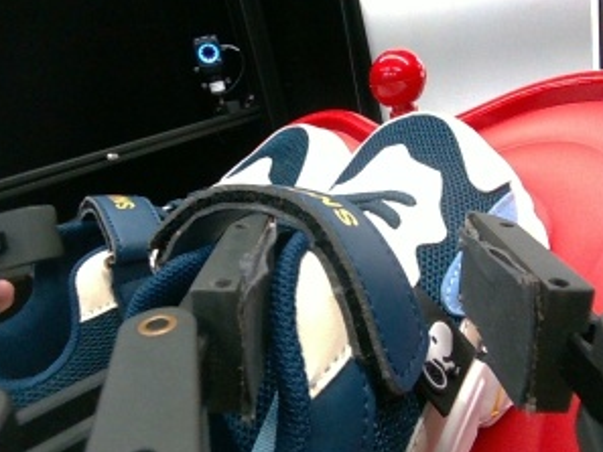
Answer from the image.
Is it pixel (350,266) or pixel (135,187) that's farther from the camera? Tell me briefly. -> That would be pixel (135,187).
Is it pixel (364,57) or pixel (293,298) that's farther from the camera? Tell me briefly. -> That would be pixel (364,57).
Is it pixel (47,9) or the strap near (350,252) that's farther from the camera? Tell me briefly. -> That would be pixel (47,9).
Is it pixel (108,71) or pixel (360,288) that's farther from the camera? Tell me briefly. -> That would be pixel (108,71).
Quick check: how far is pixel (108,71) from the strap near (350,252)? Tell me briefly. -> ~119.4 cm
